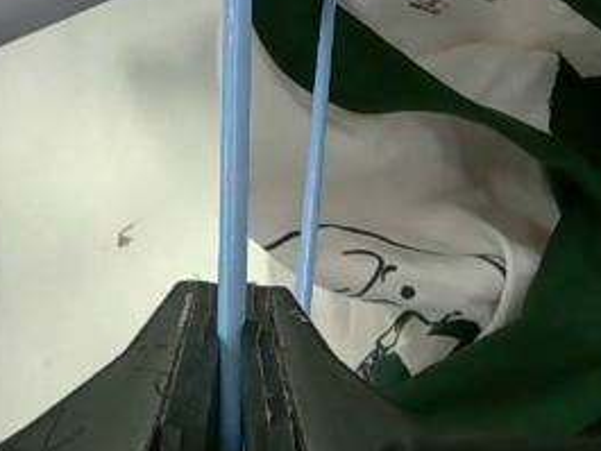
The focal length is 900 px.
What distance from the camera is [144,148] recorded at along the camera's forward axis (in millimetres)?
580

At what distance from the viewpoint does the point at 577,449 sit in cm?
3.5

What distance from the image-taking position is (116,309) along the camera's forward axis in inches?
19.14

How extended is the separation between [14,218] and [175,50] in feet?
0.581

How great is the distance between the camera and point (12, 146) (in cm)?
61.7

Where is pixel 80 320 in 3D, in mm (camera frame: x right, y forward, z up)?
(-121, 487, -52)

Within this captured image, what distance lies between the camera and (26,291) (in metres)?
0.513

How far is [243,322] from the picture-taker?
0.402 feet

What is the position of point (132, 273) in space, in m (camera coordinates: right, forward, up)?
(-0.096, 0.503, -0.027)

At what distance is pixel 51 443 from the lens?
79mm

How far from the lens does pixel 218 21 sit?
66.2cm

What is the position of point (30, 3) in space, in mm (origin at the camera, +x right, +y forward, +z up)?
(-233, 747, 192)

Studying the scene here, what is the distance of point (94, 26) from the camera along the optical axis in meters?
0.707
